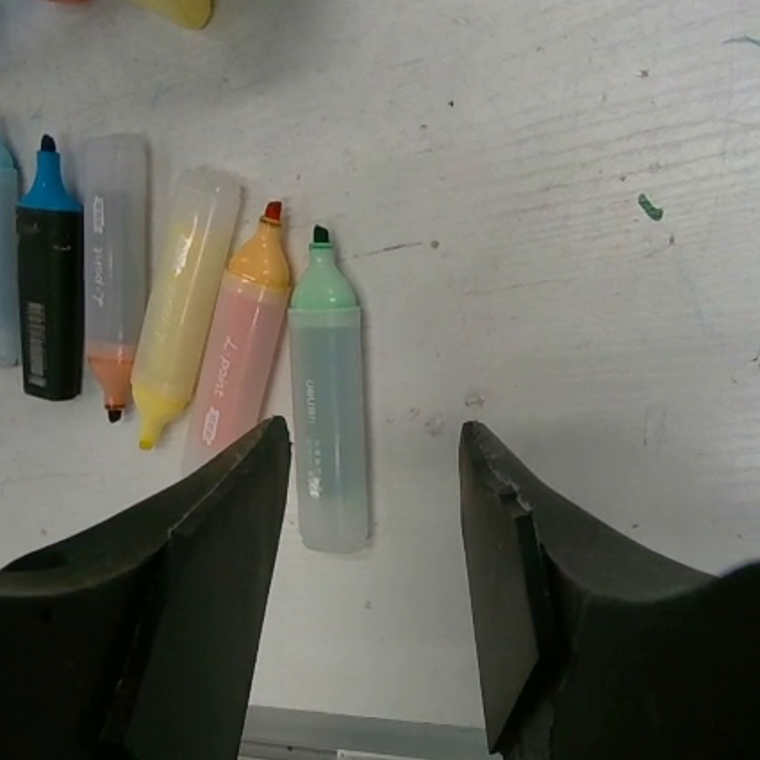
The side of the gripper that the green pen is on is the left.
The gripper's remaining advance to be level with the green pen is 5.2 cm.
